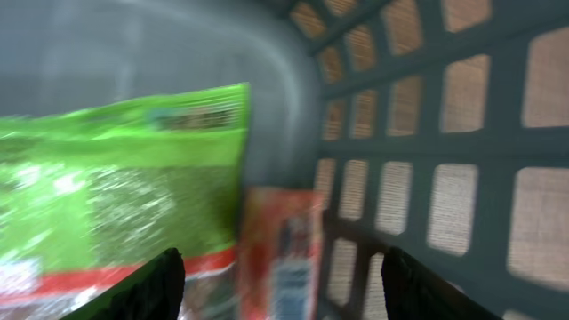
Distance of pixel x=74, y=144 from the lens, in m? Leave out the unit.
0.118
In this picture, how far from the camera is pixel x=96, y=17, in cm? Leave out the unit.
12.5
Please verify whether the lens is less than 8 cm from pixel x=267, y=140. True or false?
false
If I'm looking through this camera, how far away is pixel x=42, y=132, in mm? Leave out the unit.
115
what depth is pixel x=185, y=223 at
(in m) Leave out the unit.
0.132
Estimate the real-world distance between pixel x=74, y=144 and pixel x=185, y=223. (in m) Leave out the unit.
0.056
